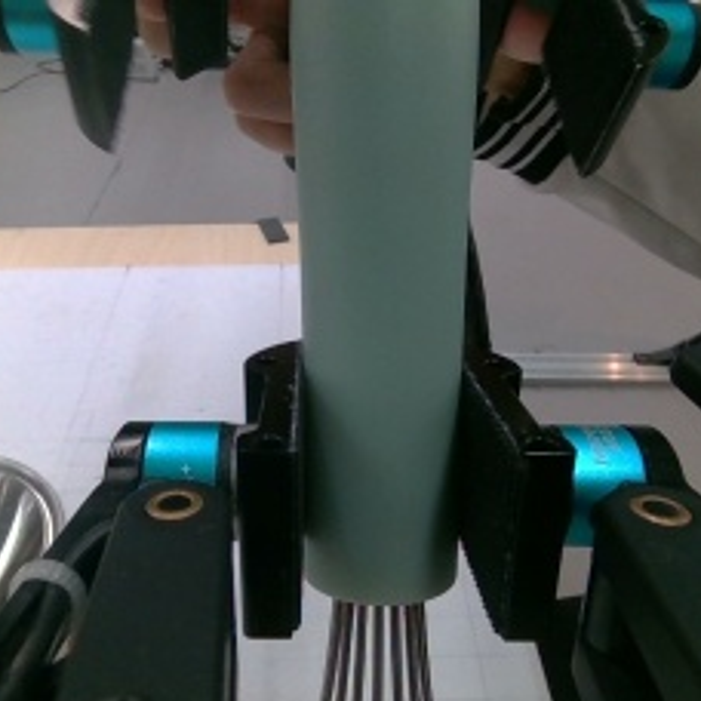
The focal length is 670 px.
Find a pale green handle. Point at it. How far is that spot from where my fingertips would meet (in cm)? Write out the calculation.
Where the fingertips would meet: pixel (367, 413), depth ~ 11.4 cm
Pale green handle: pixel (385, 53), depth ~ 8.1 cm
Forward = object depth - fingertip depth = 8.1 - 11.4 = -3.3 cm
Right of the fingertips ~ 0.0 cm
Down from the fingertips ~ -4.6 cm
Straight-line distance = sqrt(forward**2 + right**2 + down**2) = sqrt((-3.3)**2 + 0.0**2 + (-4.6)**2) = 5.7 cm
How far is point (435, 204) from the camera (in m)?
0.087
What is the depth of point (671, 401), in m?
1.302
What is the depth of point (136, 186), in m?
2.082
